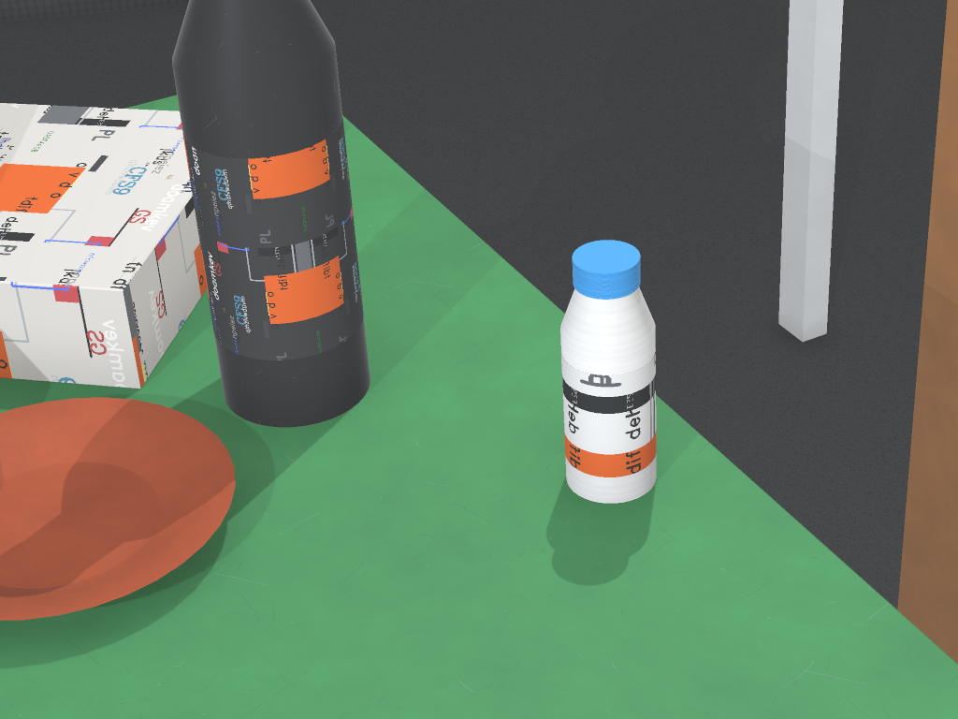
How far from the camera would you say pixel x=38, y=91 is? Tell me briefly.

It's about 3.509 m away.

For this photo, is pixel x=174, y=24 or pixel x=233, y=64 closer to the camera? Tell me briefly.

I'd say pixel x=233, y=64.

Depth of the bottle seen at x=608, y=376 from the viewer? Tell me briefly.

I'd say 0.842 m.

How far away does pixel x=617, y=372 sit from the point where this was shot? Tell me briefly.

The depth is 0.841 m.

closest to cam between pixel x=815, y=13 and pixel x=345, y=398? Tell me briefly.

Closer: pixel x=345, y=398

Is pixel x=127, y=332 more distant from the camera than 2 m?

No

